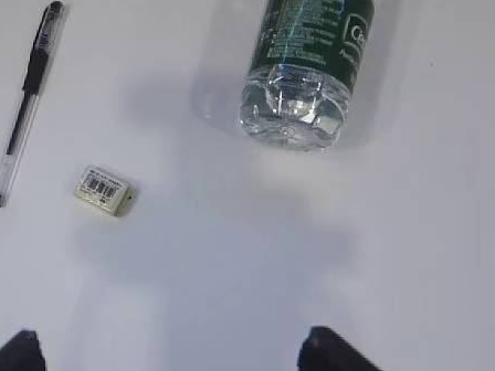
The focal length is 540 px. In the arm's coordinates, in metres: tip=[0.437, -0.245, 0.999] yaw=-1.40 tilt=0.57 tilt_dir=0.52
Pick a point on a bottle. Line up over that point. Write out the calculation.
Bottle: at (297, 92)
Where the gripper would land: (237, 308)
Error right in the picture: about 0.038 m
Error up in the picture: about 0.115 m
Picture right, in the arm's axes = (cos(yaw), sin(yaw)) = (cos(-1.40), sin(-1.40)) = (0.170, -0.985)
Picture up, in the arm's axes = (-sin(yaw), cos(yaw)) = (0.985, 0.170)
Move = error right * picture right + error up * picture up = 0.038 * (0.170, -0.985) + 0.115 * (0.985, 0.170) = (0.120, -0.018) m
New position = tip + move = (0.437, -0.245) + (0.120, -0.018) = (0.557, -0.263) m
Length of the move = sqrt(0.120^2 + (-0.018)^2) = 0.121 m
Lined up before moving (within 0.02 m)? 0.121 >= 0.02, so no
